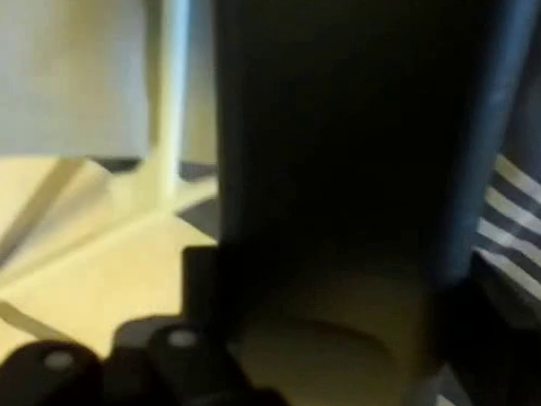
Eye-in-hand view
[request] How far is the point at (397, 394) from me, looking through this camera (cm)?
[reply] 16.1
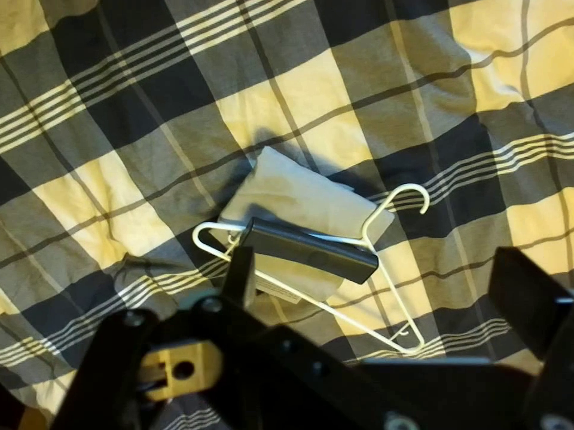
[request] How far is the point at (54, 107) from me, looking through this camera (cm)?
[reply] 55.7
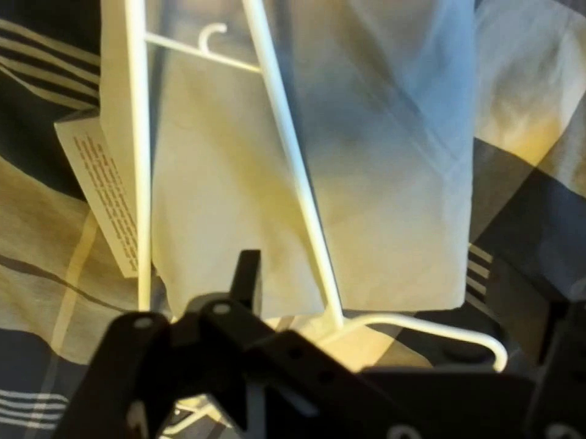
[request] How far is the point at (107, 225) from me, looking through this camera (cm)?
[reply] 27.0
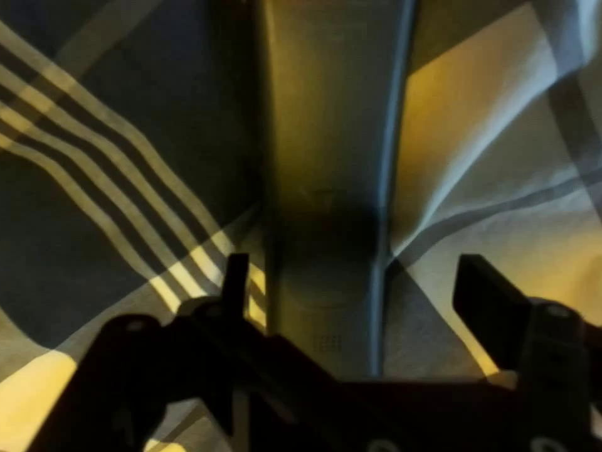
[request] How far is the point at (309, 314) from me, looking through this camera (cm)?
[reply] 17.9
